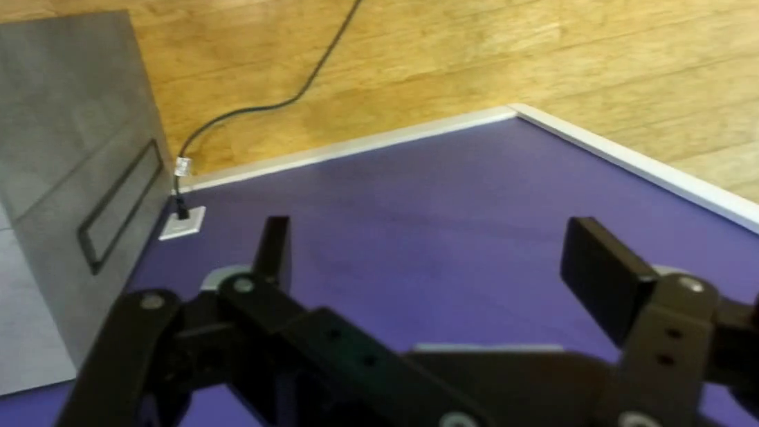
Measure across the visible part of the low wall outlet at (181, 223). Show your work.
Physical span ~ 8.4 cm
Edges: (163, 227), (203, 219)
Apparent span = sqrt((203 - 163)**2 + (227 - 219)**2) = 41 px
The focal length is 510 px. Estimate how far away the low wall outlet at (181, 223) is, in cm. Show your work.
Depth = focal length * physical span / apparent span = 510 * 8.4 / 41 = 104.5 cm
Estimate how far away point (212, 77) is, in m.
1.25
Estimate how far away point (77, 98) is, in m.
0.79
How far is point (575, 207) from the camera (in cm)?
84.9
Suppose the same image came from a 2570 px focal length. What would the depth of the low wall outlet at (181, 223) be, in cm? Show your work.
Depth = focal length * physical span / apparent span = 2570 * 8.4 / 41 = 526.5 cm
